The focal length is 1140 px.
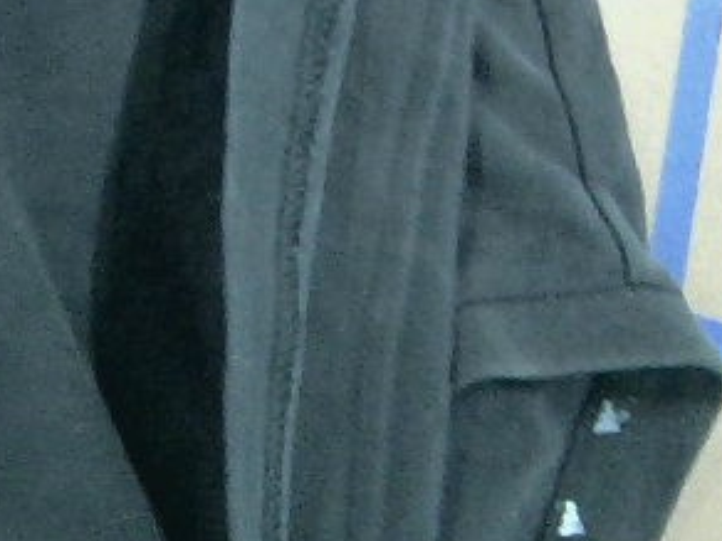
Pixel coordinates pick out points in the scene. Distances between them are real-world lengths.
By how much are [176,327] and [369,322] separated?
0.112ft

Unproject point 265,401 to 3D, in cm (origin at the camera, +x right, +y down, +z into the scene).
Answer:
(-1.4, 2.0, 17.2)

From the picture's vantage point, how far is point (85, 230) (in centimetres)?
18.1

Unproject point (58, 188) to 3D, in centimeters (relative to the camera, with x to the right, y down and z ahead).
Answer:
(-4.8, -1.3, 17.9)

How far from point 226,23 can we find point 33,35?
32 mm

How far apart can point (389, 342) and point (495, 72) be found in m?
0.06

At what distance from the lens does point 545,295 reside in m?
0.22

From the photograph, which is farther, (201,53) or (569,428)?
(569,428)

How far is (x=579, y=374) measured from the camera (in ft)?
0.74

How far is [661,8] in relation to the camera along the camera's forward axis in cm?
24.8

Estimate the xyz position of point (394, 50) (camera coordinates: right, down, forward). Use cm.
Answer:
(0.6, -3.8, 19.8)

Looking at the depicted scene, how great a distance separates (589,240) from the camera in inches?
8.69

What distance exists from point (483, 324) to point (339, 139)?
4.5cm

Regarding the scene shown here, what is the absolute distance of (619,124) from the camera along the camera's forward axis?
0.23m

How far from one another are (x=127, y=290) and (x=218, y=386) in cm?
2.3

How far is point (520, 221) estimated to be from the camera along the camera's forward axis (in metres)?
0.22

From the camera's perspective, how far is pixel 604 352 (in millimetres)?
218

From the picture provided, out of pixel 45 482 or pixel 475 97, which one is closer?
pixel 45 482

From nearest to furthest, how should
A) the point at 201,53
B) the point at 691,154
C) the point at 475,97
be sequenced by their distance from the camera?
the point at 201,53 → the point at 475,97 → the point at 691,154

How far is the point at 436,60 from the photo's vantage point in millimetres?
203

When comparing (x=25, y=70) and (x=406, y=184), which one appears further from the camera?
(x=406, y=184)

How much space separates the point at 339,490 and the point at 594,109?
3.66 inches

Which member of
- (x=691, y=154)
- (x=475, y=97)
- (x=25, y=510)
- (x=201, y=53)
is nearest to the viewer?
(x=25, y=510)
